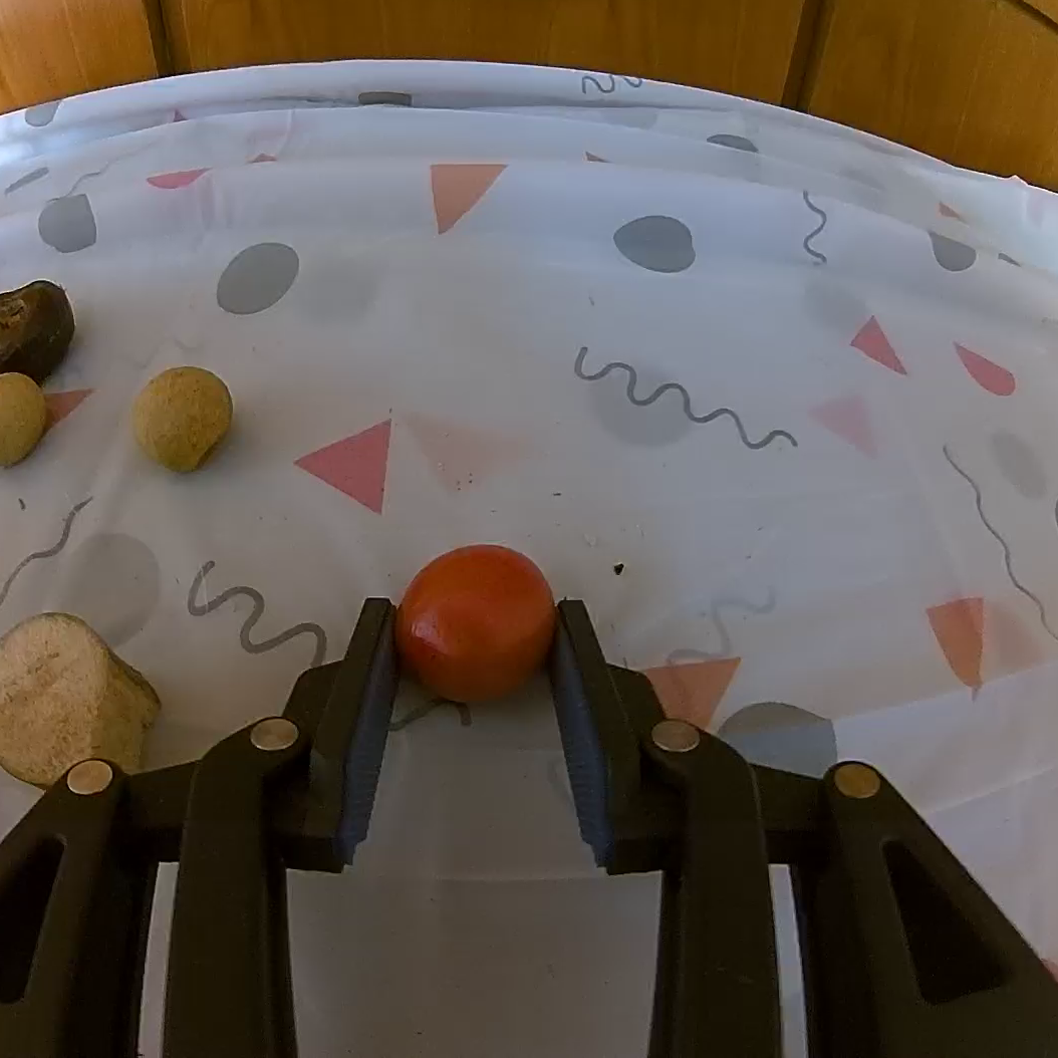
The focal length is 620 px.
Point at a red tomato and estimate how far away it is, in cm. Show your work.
Pixel: (477, 611)
Edge pixels: (419, 679), (534, 564)
Span in the image = sqrt((534 - 419)^2 + (679 - 564)^2) = 163 px
Physical span: about 3.0 cm
Depth = focal length * physical span / span in the image = 620 * 3.0 / 163 = 11.4 cm
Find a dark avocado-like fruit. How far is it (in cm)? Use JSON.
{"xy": [20, 330], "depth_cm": 15.2}
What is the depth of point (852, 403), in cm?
16.8
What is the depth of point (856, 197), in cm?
25.2
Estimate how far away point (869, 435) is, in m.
0.16
